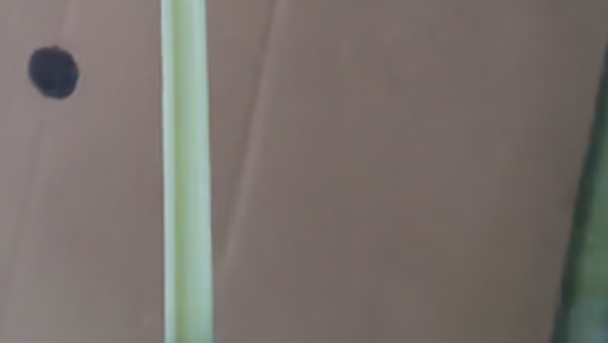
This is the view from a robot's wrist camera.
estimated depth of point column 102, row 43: 418 mm
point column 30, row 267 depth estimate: 424 mm
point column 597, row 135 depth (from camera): 458 mm
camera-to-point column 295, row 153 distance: 434 mm
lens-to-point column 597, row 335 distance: 466 mm
